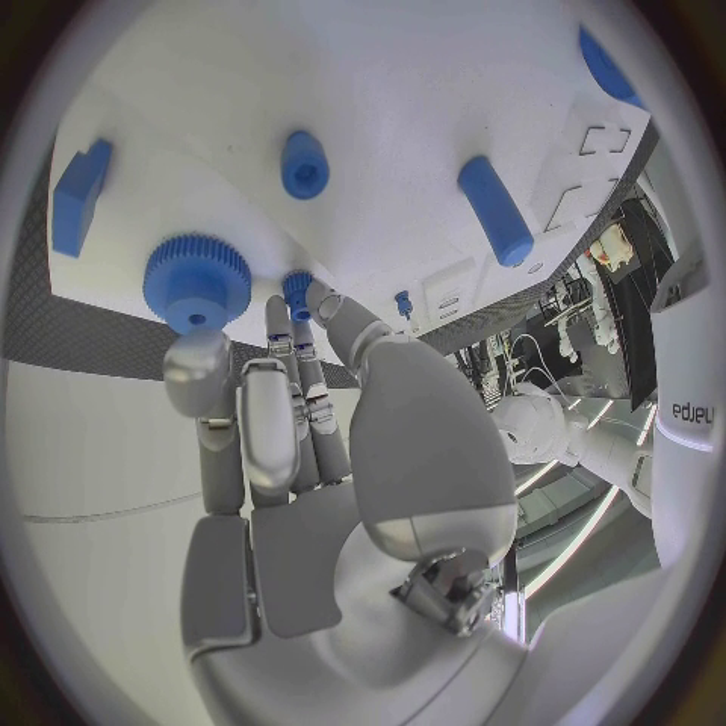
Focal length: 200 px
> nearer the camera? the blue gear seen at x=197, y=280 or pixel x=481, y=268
The blue gear seen at x=197, y=280.
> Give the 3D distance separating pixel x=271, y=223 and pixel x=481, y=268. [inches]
Around 7.3 in.
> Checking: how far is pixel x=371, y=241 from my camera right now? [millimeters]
Around 110 mm.
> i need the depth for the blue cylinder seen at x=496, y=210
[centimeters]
Around 6.0 cm.
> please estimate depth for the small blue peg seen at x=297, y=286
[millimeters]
Around 118 mm.
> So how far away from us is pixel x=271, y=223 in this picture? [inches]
Around 3.2 in.
